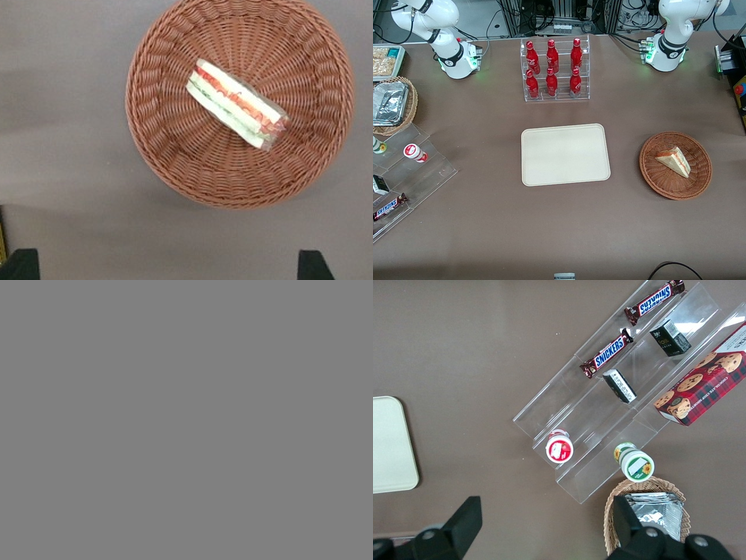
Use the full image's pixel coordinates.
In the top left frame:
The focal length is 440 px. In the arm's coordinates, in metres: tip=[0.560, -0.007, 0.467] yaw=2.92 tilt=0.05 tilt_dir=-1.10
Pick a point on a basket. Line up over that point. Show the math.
Basket: at (169, 167)
Going straight down, the gripper lands at: (205, 112)
Gap right in the image ≈ -0.049 m
Gap up in the image ≈ -0.070 m
Image right, in the arm's axes = (cos(yaw), sin(yaw)) = (cos(2.92), sin(2.92)) = (-0.976, 0.220)
Image up, in the arm's axes = (-sin(yaw), cos(yaw)) = (-0.220, -0.976)
Move = gap right × image right + gap up × image up = -0.049 × (-0.976, 0.220) + (-0.070) × (-0.220, -0.976) = (0.063, 0.058) m
Target = tip + move = (0.560, -0.007) + (0.063, 0.058) = (0.623, 0.051) m
Distance to move = √(0.063² + 0.058²) = 0.086 m
Lined up already (within 0.02 m)? 0.086 ≥ 0.02, so no
